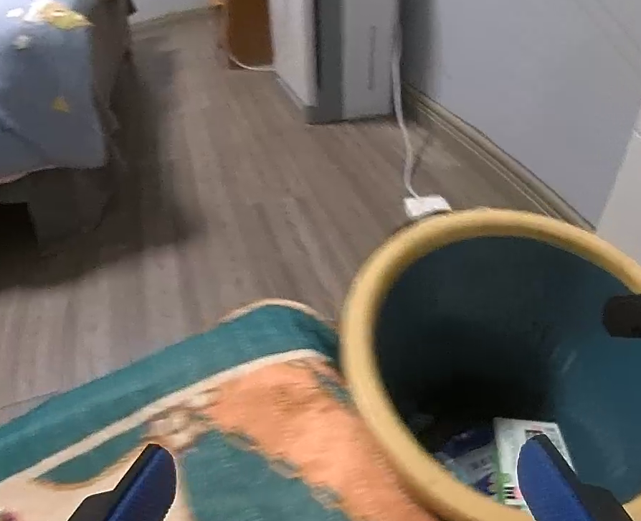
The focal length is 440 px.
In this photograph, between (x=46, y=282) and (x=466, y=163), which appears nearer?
(x=46, y=282)

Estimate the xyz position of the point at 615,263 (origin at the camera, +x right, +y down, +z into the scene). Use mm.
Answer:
(238, -5, 301)

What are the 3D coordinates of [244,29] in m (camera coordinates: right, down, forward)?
(-0.288, -0.866, 1.473)

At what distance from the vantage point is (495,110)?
824 millimetres

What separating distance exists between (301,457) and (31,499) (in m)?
0.177

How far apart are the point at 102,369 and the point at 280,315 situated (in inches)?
15.89

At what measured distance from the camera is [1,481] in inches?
8.04

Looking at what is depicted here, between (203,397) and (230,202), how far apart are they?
0.655m

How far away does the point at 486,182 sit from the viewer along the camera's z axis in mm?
887

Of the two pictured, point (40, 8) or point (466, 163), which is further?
point (466, 163)

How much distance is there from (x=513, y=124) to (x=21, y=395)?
3.223ft

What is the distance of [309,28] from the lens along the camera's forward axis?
0.956 meters

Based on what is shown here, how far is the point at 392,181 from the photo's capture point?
891 mm

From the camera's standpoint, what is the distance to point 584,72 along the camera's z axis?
22.50 inches

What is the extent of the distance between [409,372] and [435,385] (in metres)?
0.060

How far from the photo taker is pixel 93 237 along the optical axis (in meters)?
0.805

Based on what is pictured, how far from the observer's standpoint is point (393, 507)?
0.198 metres

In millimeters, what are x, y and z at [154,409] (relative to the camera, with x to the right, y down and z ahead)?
(-101, 86, 240)

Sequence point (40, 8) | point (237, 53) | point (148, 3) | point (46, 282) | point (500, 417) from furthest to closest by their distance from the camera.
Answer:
1. point (148, 3)
2. point (237, 53)
3. point (46, 282)
4. point (40, 8)
5. point (500, 417)

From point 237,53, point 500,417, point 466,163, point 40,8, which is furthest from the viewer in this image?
point 237,53

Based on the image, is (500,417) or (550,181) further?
(550,181)

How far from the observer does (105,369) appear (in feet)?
1.866

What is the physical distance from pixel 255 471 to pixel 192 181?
0.812 m
